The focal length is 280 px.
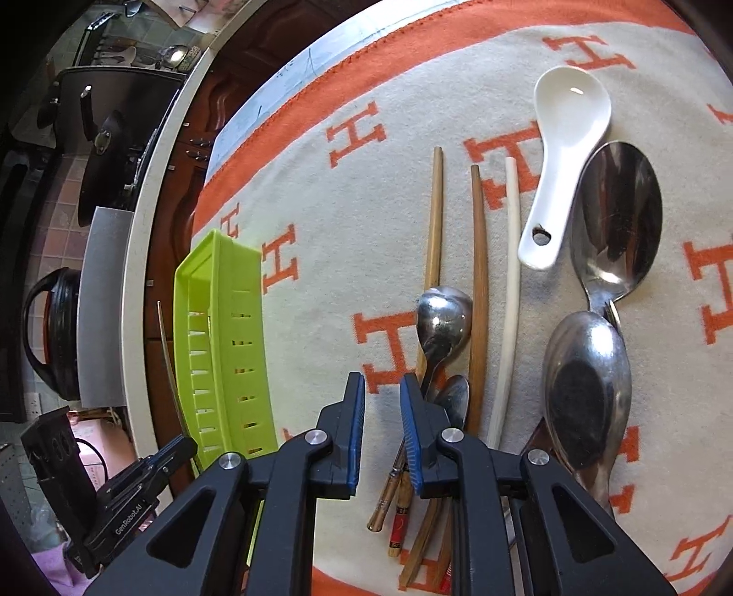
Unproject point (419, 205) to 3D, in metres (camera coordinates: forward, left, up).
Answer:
(0.138, -0.021, 0.058)

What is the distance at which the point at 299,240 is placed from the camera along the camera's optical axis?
19.0cm

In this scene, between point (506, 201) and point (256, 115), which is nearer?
point (506, 201)

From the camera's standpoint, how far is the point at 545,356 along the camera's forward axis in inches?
4.01

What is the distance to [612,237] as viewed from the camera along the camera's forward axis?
74 millimetres

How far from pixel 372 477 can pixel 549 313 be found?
13.0 cm

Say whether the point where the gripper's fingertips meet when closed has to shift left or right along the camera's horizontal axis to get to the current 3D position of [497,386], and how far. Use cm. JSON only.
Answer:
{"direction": "right", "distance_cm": 5.0}

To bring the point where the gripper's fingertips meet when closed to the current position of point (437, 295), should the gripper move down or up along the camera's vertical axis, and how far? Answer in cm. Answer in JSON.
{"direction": "up", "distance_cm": 4.5}

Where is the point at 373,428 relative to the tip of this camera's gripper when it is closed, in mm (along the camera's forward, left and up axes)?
(19, 5, -27)

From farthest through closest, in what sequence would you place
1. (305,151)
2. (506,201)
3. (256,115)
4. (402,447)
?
(256,115) > (305,151) > (402,447) > (506,201)

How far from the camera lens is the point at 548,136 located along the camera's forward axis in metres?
0.091

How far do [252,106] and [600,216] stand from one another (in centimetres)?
43.7

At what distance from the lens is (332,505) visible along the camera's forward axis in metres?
0.164

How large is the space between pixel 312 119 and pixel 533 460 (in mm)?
268

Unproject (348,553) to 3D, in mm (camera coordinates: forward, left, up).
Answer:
(155, 23, -180)

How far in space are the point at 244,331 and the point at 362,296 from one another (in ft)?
0.336

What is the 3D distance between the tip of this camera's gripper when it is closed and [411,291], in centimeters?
5.1

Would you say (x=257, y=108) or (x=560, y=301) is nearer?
(x=560, y=301)

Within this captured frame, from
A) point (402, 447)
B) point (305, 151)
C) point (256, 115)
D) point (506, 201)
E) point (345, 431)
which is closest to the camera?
point (345, 431)

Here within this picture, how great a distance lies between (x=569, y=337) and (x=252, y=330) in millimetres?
205

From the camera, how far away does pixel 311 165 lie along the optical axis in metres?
0.190

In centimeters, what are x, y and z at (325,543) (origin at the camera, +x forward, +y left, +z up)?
(16.8, 4.4, -18.3)

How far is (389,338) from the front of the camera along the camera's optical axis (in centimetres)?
14.5

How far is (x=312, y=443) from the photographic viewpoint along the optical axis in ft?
0.236

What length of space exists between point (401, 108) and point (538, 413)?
190 millimetres

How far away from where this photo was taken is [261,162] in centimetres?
23.6

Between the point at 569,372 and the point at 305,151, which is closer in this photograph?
the point at 569,372
